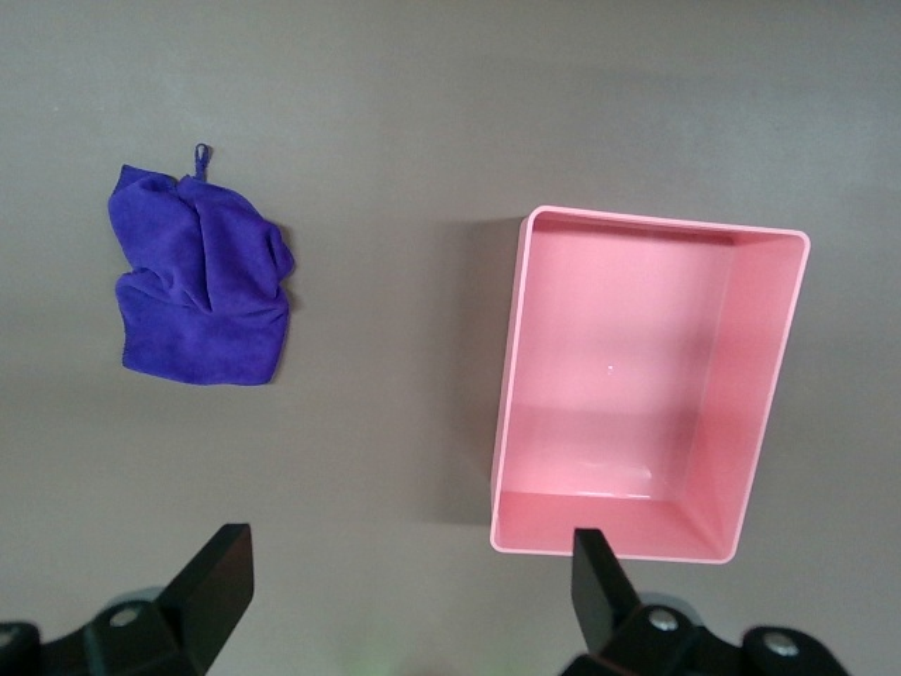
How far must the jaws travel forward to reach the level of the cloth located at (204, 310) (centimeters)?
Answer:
35 centimeters.
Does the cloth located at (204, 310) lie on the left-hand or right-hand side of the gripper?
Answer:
Left.
